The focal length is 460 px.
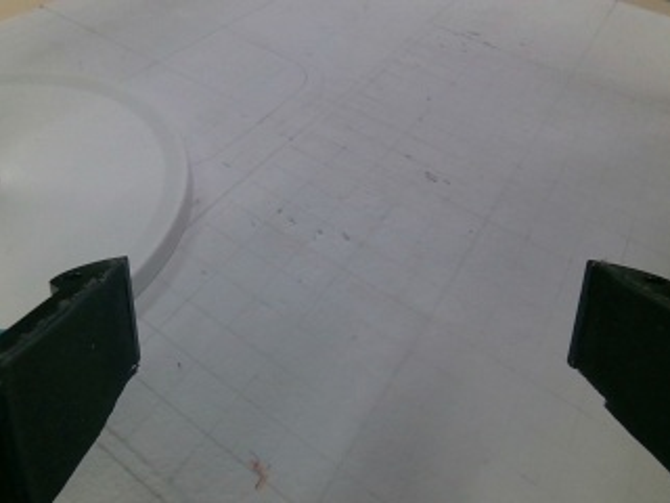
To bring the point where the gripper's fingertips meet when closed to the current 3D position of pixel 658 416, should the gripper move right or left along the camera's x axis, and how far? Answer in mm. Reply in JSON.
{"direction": "right", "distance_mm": 48}

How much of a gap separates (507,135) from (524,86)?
0.069m

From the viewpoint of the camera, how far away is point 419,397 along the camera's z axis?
0.623ft

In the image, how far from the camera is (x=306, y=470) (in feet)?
0.545

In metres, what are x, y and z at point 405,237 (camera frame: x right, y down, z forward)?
(0.037, -0.007, 0.244)

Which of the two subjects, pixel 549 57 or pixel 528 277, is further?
pixel 549 57

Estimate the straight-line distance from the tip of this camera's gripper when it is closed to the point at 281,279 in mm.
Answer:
107

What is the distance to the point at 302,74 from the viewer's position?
1.088 feet

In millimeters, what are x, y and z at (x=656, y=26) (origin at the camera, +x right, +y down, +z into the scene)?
(311, -219, 458)

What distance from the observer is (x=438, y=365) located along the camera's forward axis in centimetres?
20.0

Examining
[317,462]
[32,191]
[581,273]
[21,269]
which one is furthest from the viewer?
[581,273]

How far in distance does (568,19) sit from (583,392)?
1.278 ft

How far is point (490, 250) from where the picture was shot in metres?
0.246

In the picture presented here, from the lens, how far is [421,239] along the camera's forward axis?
0.245 metres

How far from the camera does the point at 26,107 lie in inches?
10.11

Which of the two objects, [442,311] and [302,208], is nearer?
[442,311]

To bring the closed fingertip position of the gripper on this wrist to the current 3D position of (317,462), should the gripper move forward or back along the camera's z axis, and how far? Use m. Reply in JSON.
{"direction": "forward", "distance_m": 0.054}

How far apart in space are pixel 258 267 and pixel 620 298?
16.2 centimetres

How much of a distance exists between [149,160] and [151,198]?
0.030m

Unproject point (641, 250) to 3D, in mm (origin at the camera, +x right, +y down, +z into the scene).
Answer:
(170, -1, 261)

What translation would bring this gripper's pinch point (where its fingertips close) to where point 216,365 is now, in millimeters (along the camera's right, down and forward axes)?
(-52, 40, 72)

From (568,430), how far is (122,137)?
0.264 m

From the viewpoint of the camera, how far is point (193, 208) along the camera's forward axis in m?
0.238

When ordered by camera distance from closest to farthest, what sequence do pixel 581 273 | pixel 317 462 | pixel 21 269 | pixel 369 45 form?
pixel 317 462
pixel 21 269
pixel 581 273
pixel 369 45

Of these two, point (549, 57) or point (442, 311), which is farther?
point (549, 57)

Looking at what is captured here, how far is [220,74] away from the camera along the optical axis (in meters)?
0.320

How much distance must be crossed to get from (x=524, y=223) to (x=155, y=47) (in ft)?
0.937
